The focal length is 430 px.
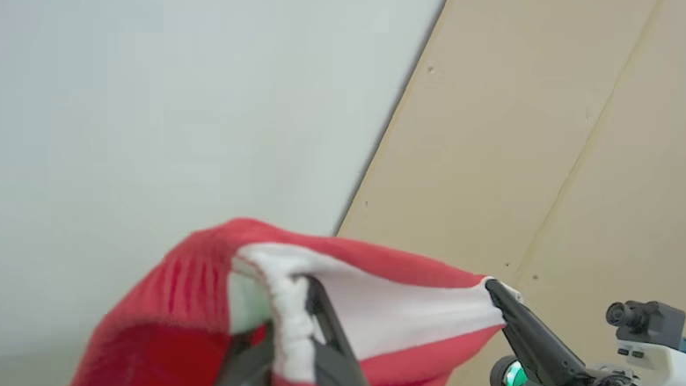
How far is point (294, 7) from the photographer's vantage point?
0.927 metres

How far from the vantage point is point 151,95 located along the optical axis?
0.701 m

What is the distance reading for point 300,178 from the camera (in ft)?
3.922

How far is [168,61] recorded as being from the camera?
0.707 m

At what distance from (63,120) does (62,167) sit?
0.072 metres

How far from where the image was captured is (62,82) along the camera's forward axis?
564 millimetres

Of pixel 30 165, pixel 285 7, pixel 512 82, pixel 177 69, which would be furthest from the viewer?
pixel 512 82

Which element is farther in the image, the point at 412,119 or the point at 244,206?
the point at 412,119

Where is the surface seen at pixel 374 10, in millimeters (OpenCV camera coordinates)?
(76, -474, 1184)

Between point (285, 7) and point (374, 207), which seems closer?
point (285, 7)

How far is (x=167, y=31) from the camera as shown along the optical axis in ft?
2.248

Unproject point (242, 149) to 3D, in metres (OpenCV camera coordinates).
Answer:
(-0.223, -0.099, 0.949)

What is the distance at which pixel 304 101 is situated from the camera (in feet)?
3.538

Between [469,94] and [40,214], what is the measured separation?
3.623 feet

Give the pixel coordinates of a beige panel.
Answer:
(637,141)

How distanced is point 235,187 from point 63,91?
0.449m

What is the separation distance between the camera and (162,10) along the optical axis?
2.180 ft

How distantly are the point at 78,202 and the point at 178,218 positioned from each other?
0.229 metres
